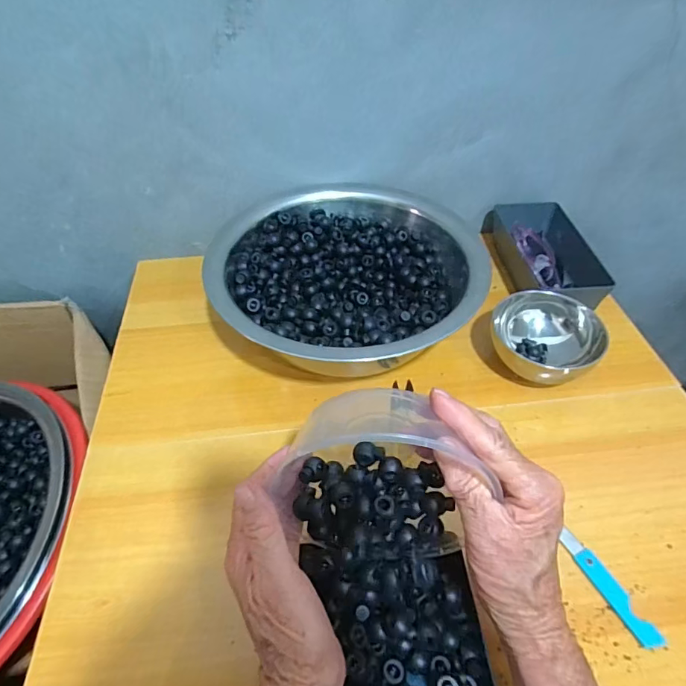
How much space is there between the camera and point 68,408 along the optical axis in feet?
1.725

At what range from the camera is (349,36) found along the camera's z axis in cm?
48.0

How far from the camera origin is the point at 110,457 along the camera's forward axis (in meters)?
0.439

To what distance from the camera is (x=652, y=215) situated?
0.712 meters

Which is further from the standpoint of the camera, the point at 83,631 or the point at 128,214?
the point at 128,214

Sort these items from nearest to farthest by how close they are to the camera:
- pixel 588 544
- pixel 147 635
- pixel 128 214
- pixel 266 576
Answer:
pixel 266 576 < pixel 147 635 < pixel 588 544 < pixel 128 214

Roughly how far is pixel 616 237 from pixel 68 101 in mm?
743

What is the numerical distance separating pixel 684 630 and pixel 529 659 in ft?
0.537

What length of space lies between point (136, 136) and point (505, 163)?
1.454 ft

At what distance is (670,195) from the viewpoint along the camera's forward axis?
27.11 inches

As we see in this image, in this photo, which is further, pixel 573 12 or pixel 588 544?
pixel 573 12

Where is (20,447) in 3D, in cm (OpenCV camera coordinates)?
(-35.4, 11.5, 52.1)

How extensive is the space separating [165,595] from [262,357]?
0.246 metres

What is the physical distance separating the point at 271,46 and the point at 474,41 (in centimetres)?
21.3

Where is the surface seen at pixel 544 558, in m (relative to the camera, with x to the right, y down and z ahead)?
(0.114, 0.121, 0.267)

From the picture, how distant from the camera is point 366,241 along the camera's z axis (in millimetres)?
566

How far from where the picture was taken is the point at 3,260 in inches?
24.41

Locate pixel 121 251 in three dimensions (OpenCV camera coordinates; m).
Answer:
(-0.294, -0.121, 0.628)

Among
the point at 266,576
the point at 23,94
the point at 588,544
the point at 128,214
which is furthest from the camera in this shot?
the point at 128,214

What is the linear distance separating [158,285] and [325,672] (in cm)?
48.7

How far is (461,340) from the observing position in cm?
53.4

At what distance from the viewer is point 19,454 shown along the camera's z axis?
51.6cm

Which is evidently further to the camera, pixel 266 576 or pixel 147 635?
pixel 147 635
